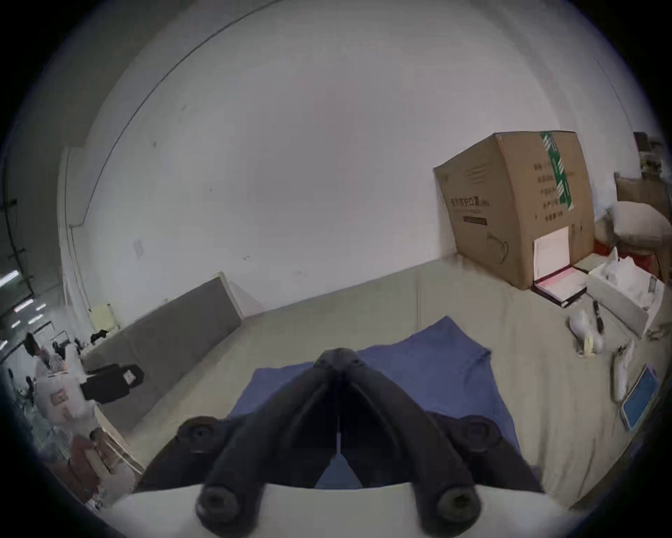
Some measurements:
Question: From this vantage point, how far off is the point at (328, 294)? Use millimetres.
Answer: Roughly 1171 mm.

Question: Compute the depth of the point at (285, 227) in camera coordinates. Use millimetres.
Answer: 1153 mm from the camera.

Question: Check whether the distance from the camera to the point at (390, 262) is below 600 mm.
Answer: no

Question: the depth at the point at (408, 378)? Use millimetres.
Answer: About 384 mm.

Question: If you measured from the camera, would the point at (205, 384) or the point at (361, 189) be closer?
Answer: The point at (205, 384).

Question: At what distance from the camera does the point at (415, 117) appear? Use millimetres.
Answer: 854 mm.

